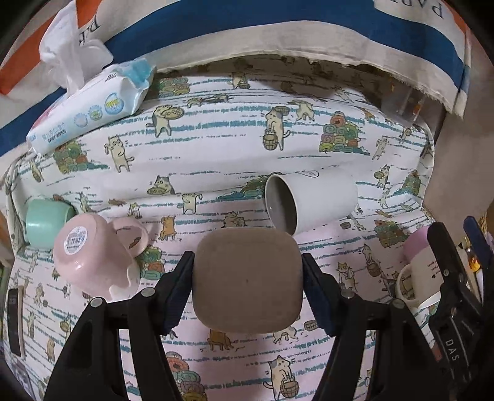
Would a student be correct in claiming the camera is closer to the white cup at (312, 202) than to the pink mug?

no

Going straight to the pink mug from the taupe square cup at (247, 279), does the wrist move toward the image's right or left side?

left

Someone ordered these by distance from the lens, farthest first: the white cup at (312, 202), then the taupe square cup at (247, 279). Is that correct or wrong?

correct

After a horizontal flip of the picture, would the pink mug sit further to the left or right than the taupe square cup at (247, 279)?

right

